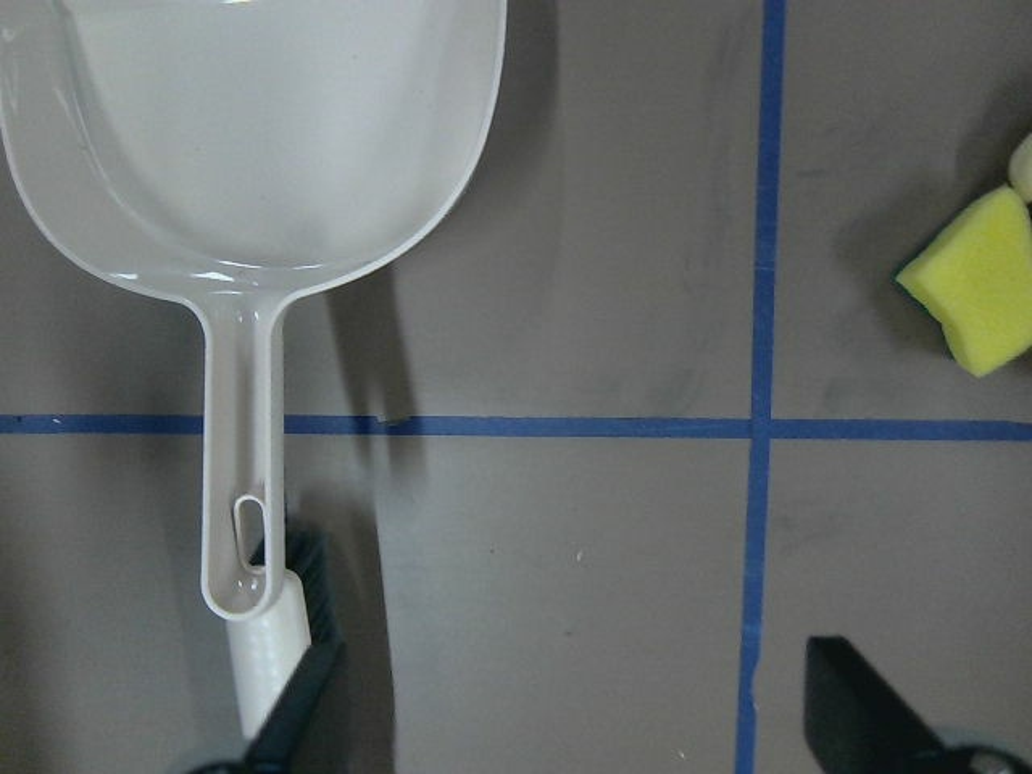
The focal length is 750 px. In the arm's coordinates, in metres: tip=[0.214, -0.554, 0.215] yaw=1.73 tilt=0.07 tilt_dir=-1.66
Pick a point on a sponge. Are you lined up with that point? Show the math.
Sponge: pixel (973, 274)
Where the gripper would land: (576, 467)
Offset right in the image ≈ 0.169 m
Offset up in the image ≈ 0.087 m
Image right, in the arm's axes = (cos(yaw), sin(yaw)) = (cos(1.73), sin(1.73)) = (-0.159, 0.987)
Image up, in the arm's axes = (-sin(yaw), cos(yaw)) = (-0.987, -0.159)
Move = offset right · image right + offset up · image up = 0.169 · (-0.159, 0.987) + 0.087 · (-0.987, -0.159) = (-0.113, 0.153) m
Goal = tip + move = (0.214, -0.554) + (-0.113, 0.153) = (0.101, -0.401) m
Length of the move = √((-0.113)² + 0.153²) = 0.190 m
Lined up (within 0.02 m)? 0.190 ≥ 0.02, so no
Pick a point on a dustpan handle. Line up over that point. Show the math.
Dustpan handle: pixel (242, 331)
Where the gripper would land: (576, 467)
Offset right in the image ≈ -0.137 m
Offset up in the image ≈ 0.072 m
Image right, in the arm's axes = (cos(yaw), sin(yaw)) = (cos(1.73), sin(1.73)) = (-0.159, 0.987)
Image up, in the arm's axes = (-sin(yaw), cos(yaw)) = (-0.987, -0.159)
Move = offset right · image right + offset up · image up = -0.137 · (-0.159, 0.987) + 0.072 · (-0.987, -0.159) = (-0.049, -0.147) m
Goal = tip + move = (0.214, -0.554) + (-0.049, -0.147) = (0.165, -0.701) m
Length of the move = √((-0.049)² + (-0.147)²) = 0.155 m
Lined up before moving (within 0.02 m)? 0.155 ≥ 0.02, so no
